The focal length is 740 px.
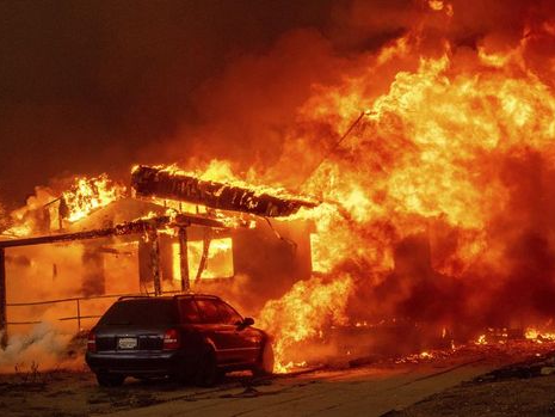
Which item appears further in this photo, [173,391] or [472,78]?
[472,78]

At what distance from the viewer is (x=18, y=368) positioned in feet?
55.9

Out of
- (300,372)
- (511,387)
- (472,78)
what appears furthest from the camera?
(472,78)

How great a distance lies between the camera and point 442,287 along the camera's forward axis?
21788 millimetres

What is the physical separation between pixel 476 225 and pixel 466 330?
11.9 ft

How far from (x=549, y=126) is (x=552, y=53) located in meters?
1.79

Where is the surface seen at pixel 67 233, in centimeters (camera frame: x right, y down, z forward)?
(-516, 62, 1854)

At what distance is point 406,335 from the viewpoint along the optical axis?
777 inches

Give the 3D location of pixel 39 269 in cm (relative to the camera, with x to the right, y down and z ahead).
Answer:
(-741, 190, 2357)

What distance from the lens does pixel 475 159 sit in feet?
60.2

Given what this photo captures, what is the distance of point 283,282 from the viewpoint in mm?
21808

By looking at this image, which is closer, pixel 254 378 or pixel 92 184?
pixel 254 378

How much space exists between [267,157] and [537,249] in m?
8.88

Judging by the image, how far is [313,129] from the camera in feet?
66.7

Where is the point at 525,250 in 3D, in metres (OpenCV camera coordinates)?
(7.29, 1.23, 21.58)

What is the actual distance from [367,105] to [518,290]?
23.9ft

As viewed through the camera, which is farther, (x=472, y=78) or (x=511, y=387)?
(x=472, y=78)

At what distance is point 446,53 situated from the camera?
1827 cm

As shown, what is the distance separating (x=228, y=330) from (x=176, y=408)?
11.5 ft

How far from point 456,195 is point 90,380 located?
9.87 meters

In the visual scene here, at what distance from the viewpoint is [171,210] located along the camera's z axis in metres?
16.5

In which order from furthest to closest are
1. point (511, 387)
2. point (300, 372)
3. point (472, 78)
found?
point (472, 78) > point (300, 372) > point (511, 387)

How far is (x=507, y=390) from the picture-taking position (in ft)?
32.7
